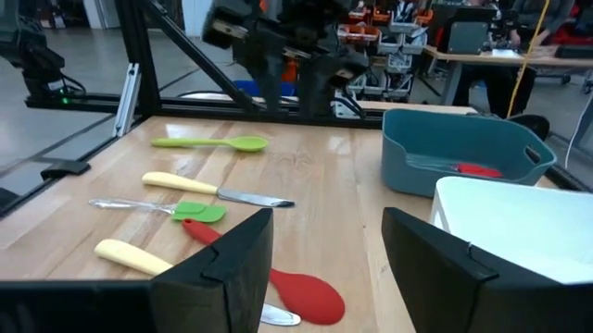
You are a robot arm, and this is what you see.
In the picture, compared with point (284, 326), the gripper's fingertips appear higher.
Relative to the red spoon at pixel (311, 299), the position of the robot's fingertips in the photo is higher.
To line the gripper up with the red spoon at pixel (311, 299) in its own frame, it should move 2 millimetres right and 150 millimetres down.
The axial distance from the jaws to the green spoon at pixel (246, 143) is 395 millimetres.
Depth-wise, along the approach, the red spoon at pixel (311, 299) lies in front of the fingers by 112 millimetres.
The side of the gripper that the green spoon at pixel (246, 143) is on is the left.
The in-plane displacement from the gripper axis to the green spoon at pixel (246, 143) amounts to 100 millimetres left and 88 millimetres down.
